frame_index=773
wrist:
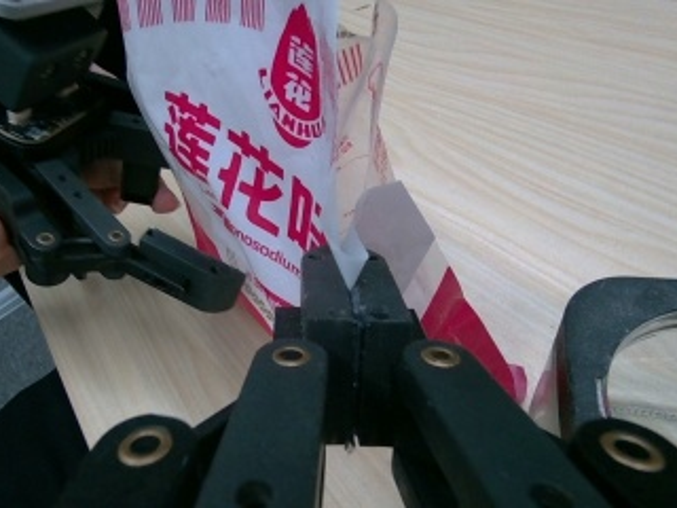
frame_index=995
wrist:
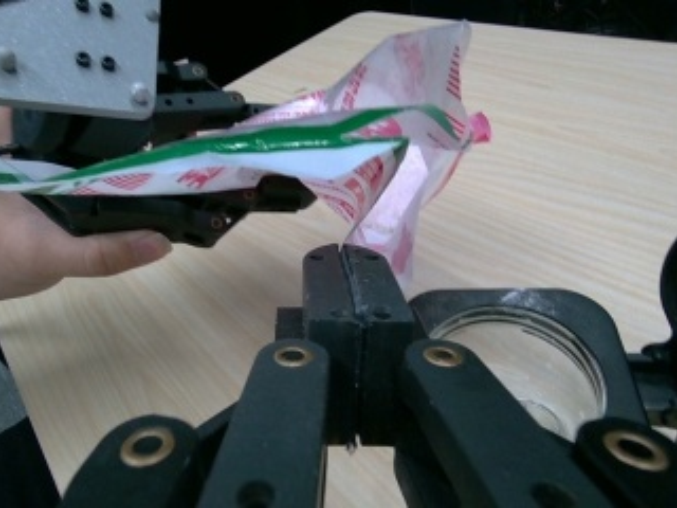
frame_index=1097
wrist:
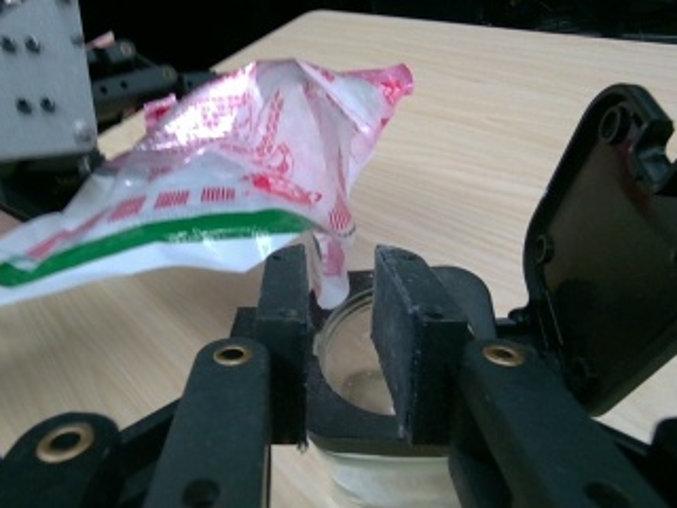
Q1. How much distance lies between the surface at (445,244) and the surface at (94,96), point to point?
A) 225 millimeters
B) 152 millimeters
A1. A

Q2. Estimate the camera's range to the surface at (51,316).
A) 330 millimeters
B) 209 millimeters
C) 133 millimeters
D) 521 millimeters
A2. A

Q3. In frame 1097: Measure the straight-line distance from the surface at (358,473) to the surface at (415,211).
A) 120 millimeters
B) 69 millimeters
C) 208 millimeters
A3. C

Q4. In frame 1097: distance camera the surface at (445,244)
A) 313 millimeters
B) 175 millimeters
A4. A

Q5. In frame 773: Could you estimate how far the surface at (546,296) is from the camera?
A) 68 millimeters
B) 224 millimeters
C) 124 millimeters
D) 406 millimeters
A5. B

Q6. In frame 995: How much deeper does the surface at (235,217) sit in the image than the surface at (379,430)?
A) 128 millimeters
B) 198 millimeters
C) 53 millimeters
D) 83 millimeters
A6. A

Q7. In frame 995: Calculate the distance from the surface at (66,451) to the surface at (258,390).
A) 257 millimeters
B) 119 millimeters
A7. A

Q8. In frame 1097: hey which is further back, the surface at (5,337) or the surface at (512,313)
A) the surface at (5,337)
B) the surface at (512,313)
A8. A

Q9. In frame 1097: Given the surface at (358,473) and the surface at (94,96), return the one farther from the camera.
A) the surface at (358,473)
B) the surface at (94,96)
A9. B

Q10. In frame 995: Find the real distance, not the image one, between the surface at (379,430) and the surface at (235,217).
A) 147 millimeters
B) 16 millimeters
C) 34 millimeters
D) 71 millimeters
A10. A

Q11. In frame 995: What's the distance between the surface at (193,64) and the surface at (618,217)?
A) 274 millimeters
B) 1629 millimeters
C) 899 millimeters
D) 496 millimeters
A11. A

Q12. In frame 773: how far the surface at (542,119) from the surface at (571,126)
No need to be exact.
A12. 18 millimeters

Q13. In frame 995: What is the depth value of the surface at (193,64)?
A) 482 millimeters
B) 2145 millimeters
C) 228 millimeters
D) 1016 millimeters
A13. C

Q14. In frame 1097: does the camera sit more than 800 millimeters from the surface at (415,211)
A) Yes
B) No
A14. B

